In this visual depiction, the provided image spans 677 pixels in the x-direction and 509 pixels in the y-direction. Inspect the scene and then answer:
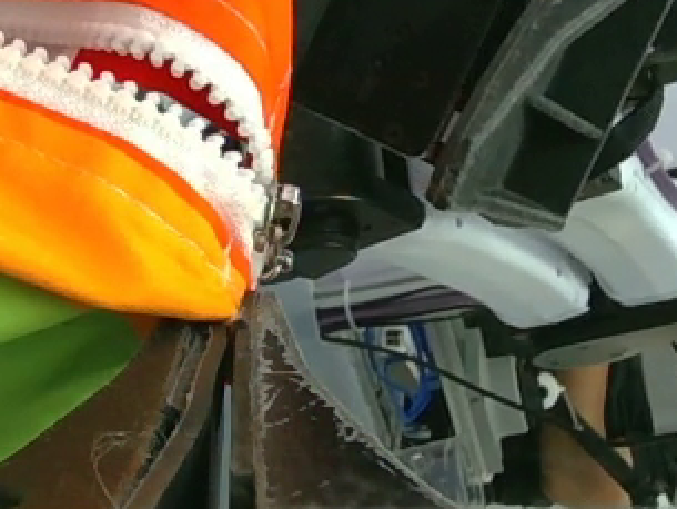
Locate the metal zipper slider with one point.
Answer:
(280, 227)

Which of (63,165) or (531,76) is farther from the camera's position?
(531,76)

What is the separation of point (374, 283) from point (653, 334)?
0.925 ft

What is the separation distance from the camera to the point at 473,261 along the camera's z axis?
506 mm

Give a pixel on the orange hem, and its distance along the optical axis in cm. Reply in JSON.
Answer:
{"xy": [56, 201], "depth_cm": 11.9}

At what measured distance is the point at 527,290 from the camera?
1.763 feet

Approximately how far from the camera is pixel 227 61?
0.455 feet

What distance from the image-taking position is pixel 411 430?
1.003m

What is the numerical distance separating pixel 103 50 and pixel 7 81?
0.062 ft

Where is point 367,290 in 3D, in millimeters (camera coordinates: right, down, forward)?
(23, 28, 811)

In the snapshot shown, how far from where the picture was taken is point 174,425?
0.092 m

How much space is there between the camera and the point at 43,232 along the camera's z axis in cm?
11.8

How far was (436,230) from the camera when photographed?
48.1 centimetres

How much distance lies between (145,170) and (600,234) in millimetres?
403

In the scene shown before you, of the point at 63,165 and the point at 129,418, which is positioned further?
the point at 63,165

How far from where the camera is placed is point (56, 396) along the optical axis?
5.27 inches

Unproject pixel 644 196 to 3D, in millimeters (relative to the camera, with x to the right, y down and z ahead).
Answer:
(148, -29, 471)

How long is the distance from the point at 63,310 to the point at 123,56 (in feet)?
0.124
